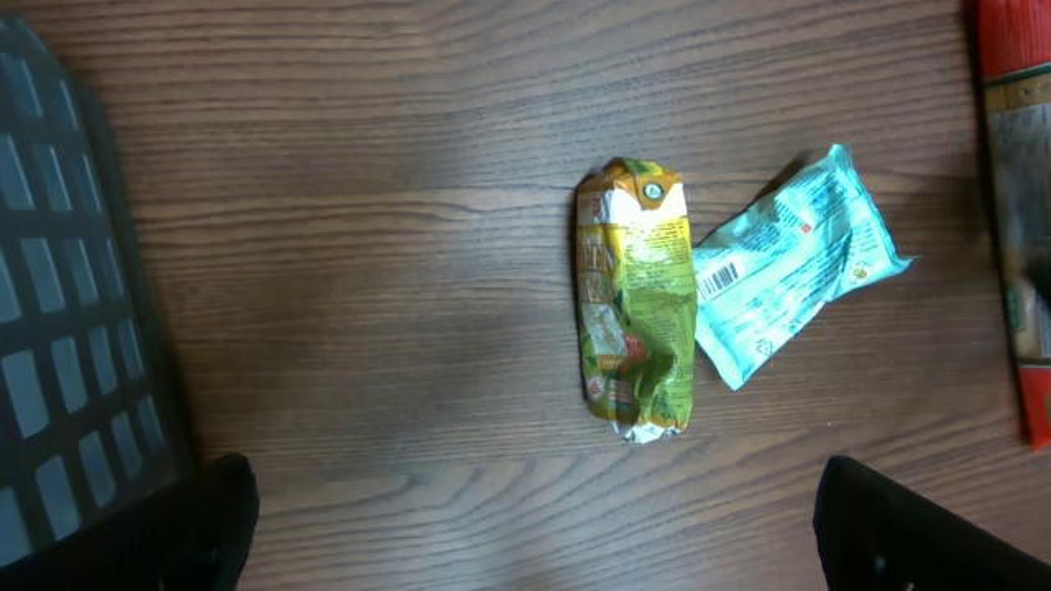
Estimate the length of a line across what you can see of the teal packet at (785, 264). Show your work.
True size ≈ 7.1 cm
Edge pixels: (747, 211), (819, 311)
Size in the image = √((819 - 747)² + (311 - 211)²) = 123 px
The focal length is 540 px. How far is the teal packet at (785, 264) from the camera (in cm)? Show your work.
Distance from the camera = focal length × true size / size in the image = 540 × 7.1 / 123 = 31.2 cm
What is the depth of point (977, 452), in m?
0.357
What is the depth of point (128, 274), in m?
0.255
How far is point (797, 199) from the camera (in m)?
0.292
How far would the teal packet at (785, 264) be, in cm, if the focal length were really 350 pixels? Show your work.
Distance from the camera = focal length × true size / size in the image = 350 × 7.1 / 123 = 20.2 cm
